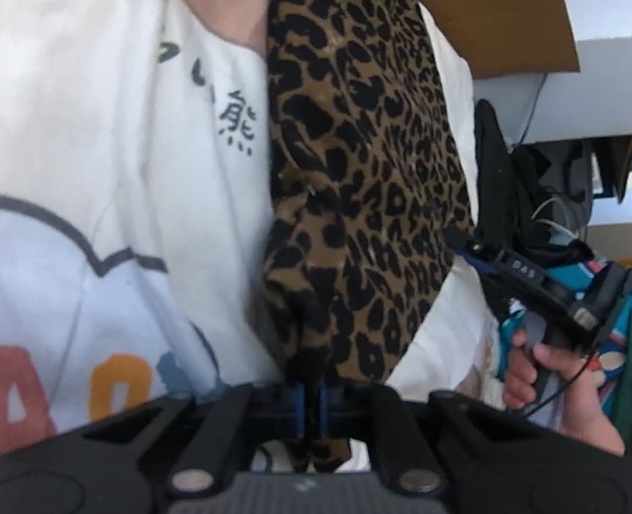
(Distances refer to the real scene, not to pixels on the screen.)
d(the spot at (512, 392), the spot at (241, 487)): 34.4 cm.
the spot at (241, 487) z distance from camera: 5.5 cm.
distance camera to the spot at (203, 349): 10.7 cm.
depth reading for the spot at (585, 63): 44.6 cm.
